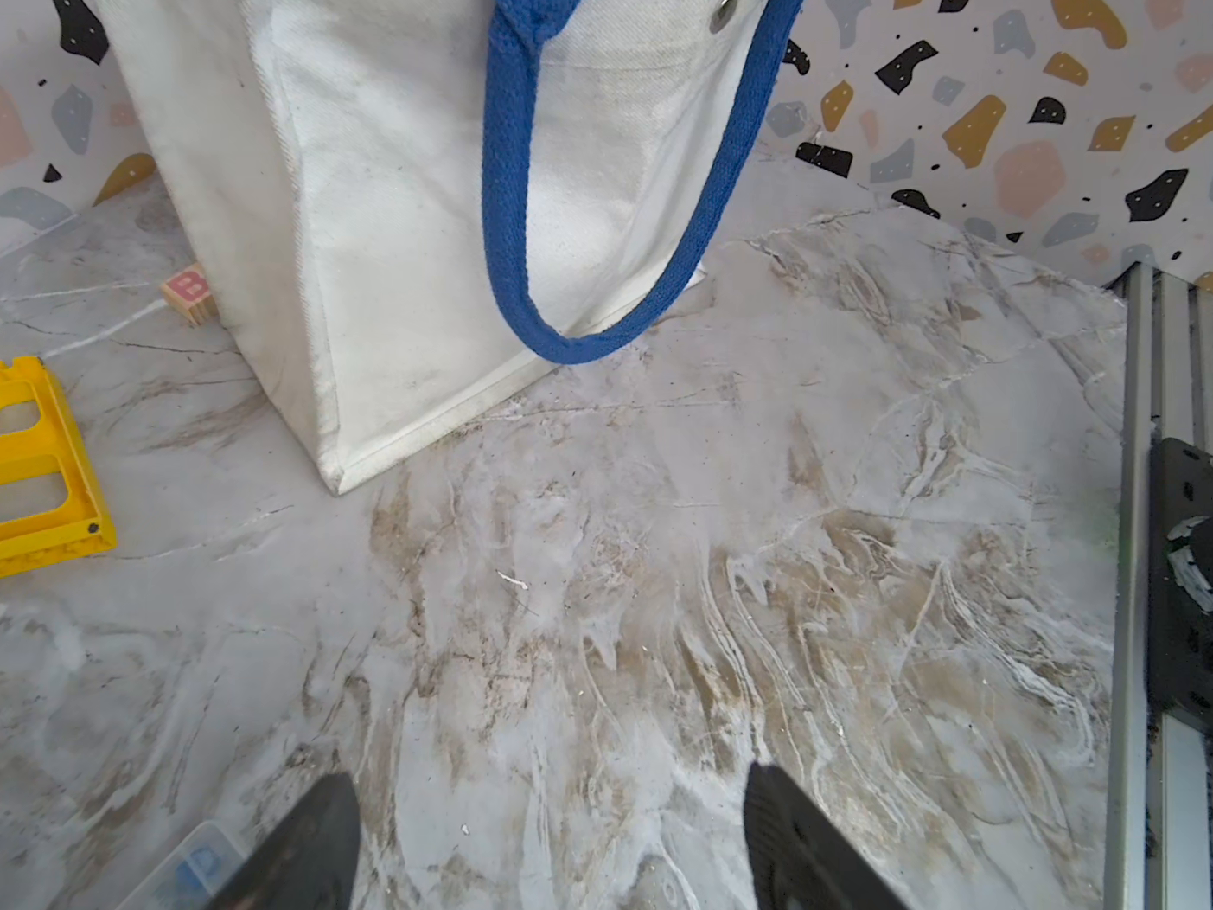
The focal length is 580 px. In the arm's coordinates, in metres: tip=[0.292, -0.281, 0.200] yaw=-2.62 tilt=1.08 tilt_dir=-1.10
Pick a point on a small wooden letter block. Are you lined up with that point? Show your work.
Small wooden letter block: at (189, 295)
Where the gripper would land if it went straight down: (516, 864)
Gap right in the picture ~ -0.218 m
Gap up in the picture ~ 0.285 m
Picture right, in the arm's axes = (cos(yaw), sin(yaw)) = (cos(-2.62), sin(-2.62)) = (-0.867, -0.498)
Picture up, in the arm's axes = (-sin(yaw), cos(yaw)) = (0.498, -0.867)
Move = gap right * picture right + gap up * picture up = -0.218 * (-0.867, -0.498) + 0.285 * (0.498, -0.867) = (0.331, -0.139) m
New position = tip + move = (0.292, -0.281) + (0.331, -0.139) = (0.623, -0.420) m
Distance to move = sqrt(0.331**2 + (-0.139)**2) = 0.359 m
Lined up (within 0.02 m)? 0.359 >= 0.02, so no
